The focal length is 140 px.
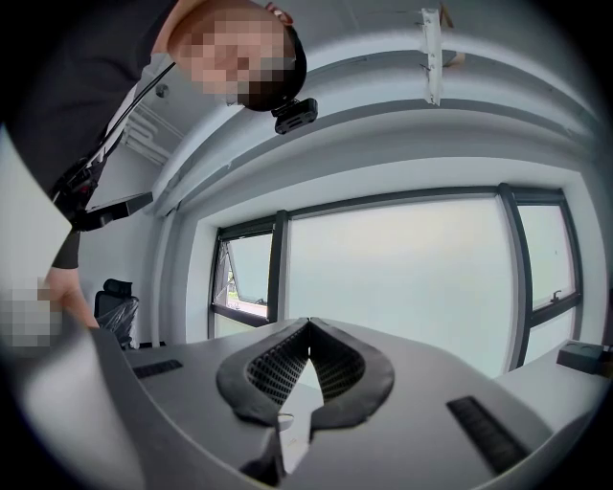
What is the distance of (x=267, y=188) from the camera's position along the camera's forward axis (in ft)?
2.824

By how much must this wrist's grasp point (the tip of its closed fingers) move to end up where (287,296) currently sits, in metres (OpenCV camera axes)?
(-0.151, 0.318, 0.887)

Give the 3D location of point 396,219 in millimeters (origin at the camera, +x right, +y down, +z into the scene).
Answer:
(537, -154, 823)

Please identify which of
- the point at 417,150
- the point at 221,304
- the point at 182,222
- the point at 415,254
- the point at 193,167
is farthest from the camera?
the point at 182,222

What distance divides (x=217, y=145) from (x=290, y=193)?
551 millimetres

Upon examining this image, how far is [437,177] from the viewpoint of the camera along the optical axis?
59.3cm

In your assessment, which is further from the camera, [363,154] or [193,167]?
[193,167]

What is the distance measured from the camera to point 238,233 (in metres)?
1.311

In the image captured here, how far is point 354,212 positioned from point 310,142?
1.723 feet

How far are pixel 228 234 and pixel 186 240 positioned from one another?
0.509 metres

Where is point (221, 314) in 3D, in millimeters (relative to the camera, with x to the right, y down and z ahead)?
(-833, 663, 1169)

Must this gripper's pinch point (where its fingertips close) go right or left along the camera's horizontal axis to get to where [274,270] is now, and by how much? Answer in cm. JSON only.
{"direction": "left", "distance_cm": 24.5}

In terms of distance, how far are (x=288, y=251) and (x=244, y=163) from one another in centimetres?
70.9

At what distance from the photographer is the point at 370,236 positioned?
870 millimetres

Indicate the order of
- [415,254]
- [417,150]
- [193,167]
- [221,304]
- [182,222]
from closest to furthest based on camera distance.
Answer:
[417,150]
[415,254]
[193,167]
[221,304]
[182,222]

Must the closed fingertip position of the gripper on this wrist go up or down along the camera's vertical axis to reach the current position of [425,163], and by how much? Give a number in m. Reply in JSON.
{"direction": "up", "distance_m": 0.434}

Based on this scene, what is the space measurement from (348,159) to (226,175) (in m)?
0.911

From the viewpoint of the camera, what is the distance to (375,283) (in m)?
0.794

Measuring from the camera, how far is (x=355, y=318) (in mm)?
793

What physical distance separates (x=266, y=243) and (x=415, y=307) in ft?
3.880

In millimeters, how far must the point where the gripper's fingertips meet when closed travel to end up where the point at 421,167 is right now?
823

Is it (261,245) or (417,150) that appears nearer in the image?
(417,150)

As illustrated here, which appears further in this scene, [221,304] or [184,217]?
[184,217]

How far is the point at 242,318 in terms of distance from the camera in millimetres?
1041

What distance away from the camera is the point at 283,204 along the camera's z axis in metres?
0.997

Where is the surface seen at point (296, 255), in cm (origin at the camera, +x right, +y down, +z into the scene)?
(-9.9, 8.0, 105.8)

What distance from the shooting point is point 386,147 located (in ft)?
1.918
